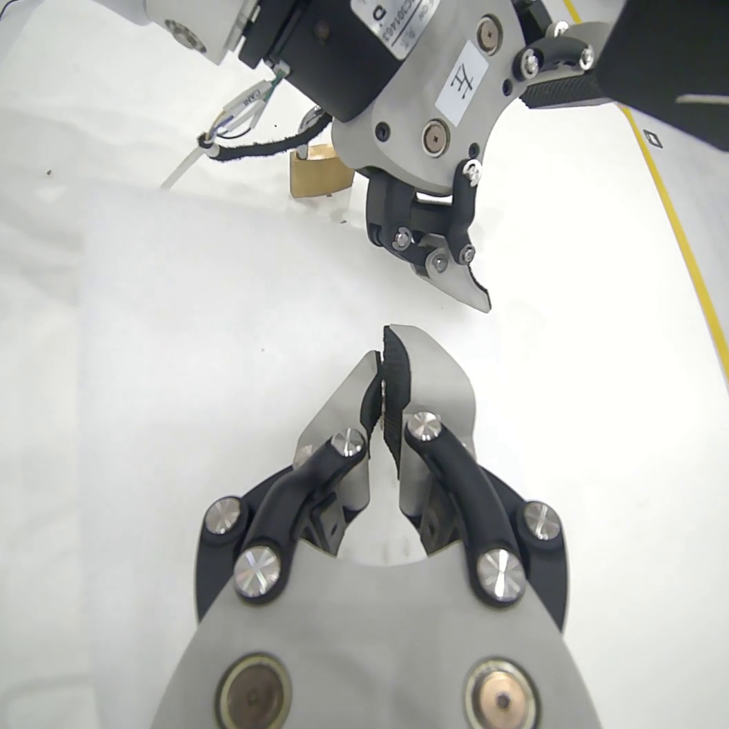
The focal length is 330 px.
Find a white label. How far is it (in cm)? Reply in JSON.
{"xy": [464, 79], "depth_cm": 11.6}
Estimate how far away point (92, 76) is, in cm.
22.0
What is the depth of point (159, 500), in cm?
15.7
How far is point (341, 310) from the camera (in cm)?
21.1
